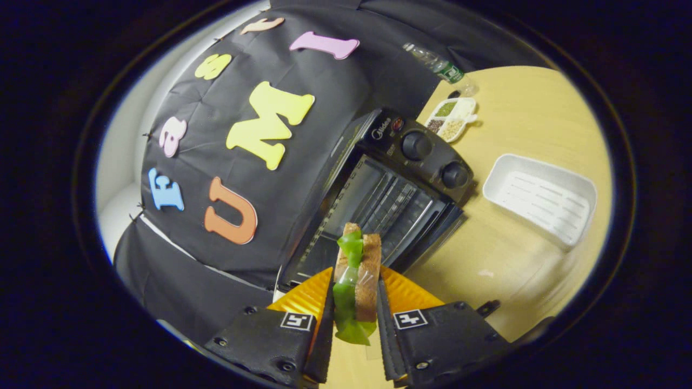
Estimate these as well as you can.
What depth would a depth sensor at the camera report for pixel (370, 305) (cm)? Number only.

9.6

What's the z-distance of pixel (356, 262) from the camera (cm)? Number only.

11.7

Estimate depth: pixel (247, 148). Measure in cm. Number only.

62.0

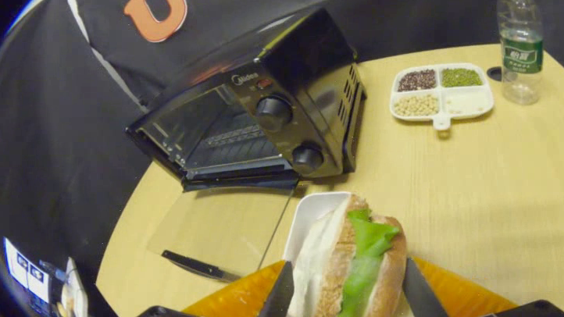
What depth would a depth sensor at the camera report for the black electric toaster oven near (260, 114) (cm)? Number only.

24.0

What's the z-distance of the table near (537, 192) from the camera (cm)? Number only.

15.1

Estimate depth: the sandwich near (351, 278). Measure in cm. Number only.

11.3

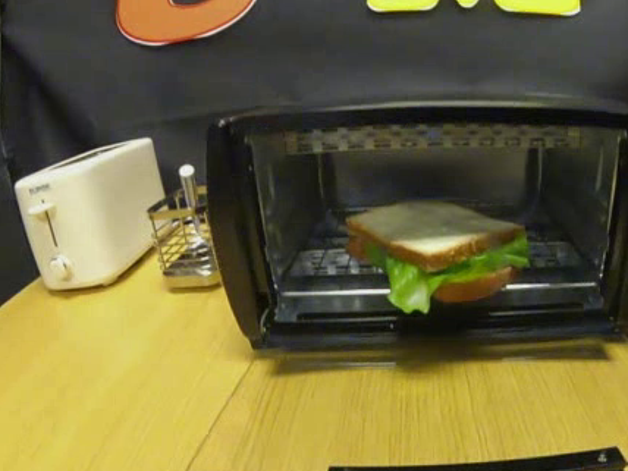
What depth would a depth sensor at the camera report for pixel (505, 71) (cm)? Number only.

65.5

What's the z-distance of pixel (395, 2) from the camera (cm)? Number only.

66.2

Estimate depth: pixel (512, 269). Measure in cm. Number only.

31.2

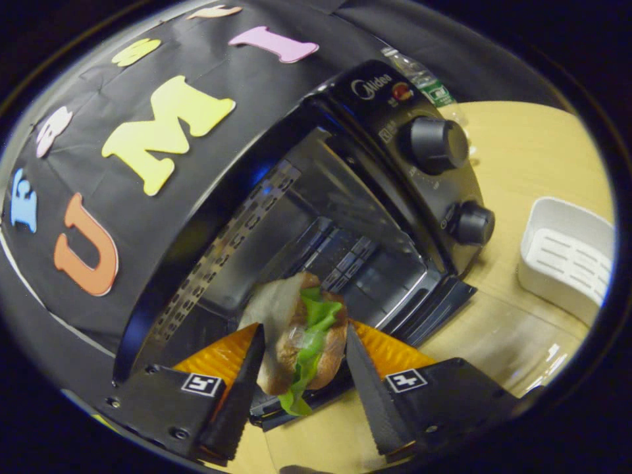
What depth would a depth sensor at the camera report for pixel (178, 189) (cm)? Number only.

45.6

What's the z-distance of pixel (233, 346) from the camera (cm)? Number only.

9.3

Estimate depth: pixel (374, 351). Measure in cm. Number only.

8.9

